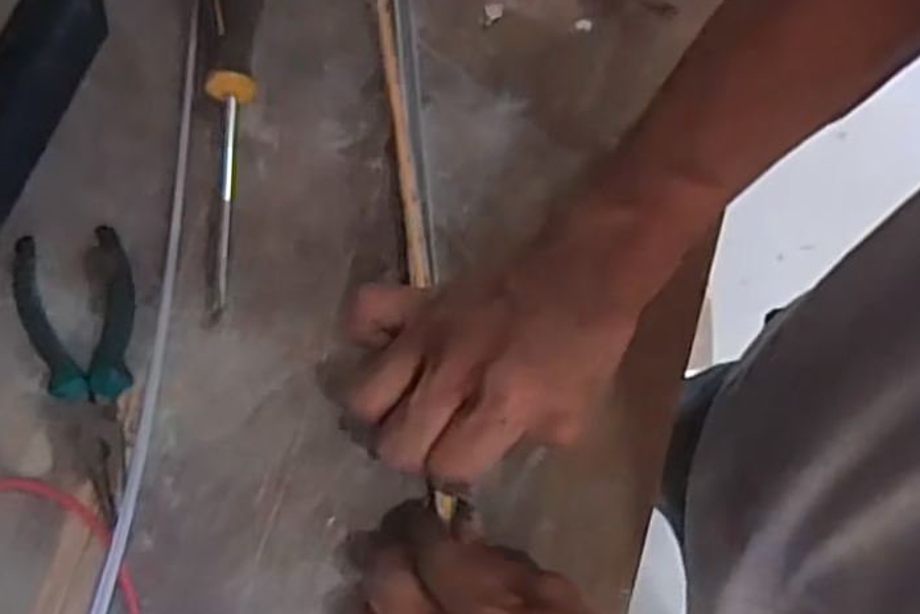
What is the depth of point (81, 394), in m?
0.424
